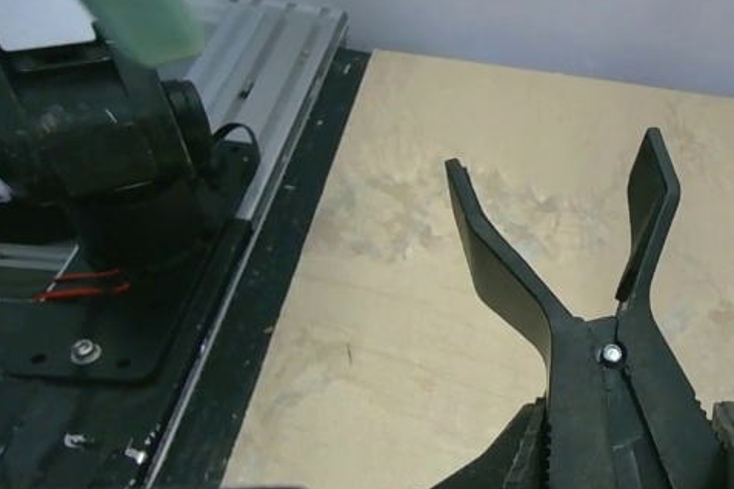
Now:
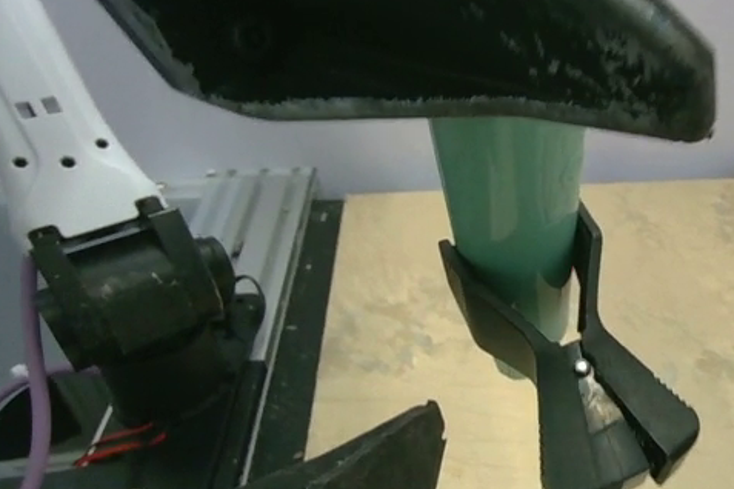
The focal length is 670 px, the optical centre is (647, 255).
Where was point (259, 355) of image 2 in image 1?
[246, 214]
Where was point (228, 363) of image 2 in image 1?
[207, 218]
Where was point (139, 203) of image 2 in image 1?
[95, 29]
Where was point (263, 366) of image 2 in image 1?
[249, 226]
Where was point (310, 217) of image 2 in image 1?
[331, 66]
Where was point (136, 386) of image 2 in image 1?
[98, 230]
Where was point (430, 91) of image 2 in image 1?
moved
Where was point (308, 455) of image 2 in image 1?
[276, 335]
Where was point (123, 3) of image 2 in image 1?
moved
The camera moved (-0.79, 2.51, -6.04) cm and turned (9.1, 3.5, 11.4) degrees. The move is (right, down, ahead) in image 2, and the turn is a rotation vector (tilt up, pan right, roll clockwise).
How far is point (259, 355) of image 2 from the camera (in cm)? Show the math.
Match in image 1: (246, 214)
Lens distortion: small
Without the rotation = (246, 214) rotated by (-9.1, -3.5, -11.4) degrees = (193, 409)
Disparity in x = 193 - 259 = -66 px
Pixels from centre = 193 - 647 = -454 px
Depth = (focal length * move right - pixels from centre * move ahead) / disparity = (670 * (-0.79) - (-454) * (-6.04)) / (-66) = (-529.3 - 2742.16) / (-66) = -3271.46 / (-66) = 49.6 cm
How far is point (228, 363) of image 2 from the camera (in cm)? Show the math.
Match in image 1: (207, 218)
Lens distortion: small
Without the rotation = (207, 218) rotated by (-9.1, -3.5, -11.4) degrees = (151, 422)
Disparity in x = 151 - 228 = -77 px
Pixels from centre = 151 - 647 = -496 px
Depth = (focal length * move right - pixels from centre * move ahead) / disparity = (670 * (-0.79) - (-496) * (-6.04)) / (-77) = (-529.3 - 2995.84) / (-77) = -3525.14 / (-77) = 45.8 cm
